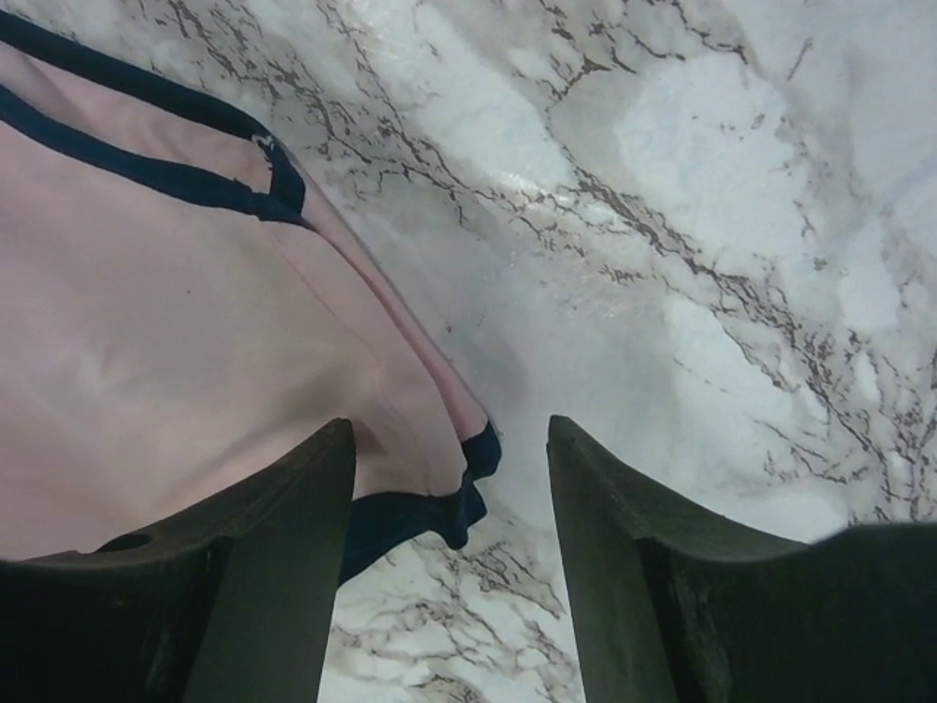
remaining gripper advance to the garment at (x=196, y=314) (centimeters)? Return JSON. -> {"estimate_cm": 2.5}
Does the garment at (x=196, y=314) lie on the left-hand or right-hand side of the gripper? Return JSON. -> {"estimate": "left"}
